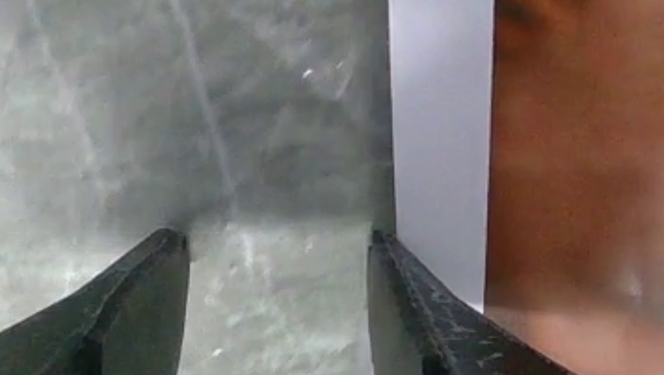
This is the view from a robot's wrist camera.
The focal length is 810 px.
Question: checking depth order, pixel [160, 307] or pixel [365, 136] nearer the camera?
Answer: pixel [160, 307]

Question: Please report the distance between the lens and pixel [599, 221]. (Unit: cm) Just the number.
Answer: 14.4

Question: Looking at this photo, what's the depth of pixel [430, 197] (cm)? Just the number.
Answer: 14.3

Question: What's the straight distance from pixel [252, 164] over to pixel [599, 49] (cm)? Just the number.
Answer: 6.1

